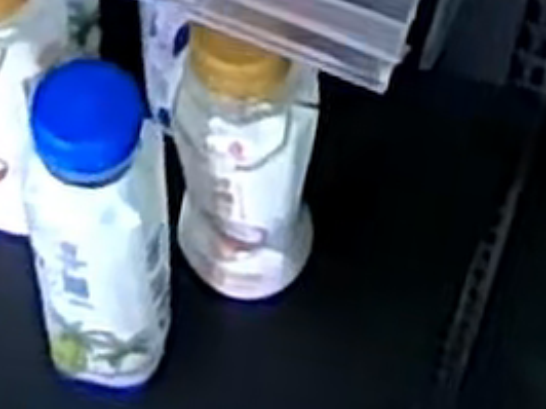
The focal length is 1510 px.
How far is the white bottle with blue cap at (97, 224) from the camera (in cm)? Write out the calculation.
Endpoints: (87, 58), (107, 390)
True size ~ 13.2 cm
Size in the image = sqrt((107 - 87)**2 + (390 - 58)**2) = 333 px
Depth = focal length * true size / size in the image = 1510 * 13.2 / 333 = 59.9 cm
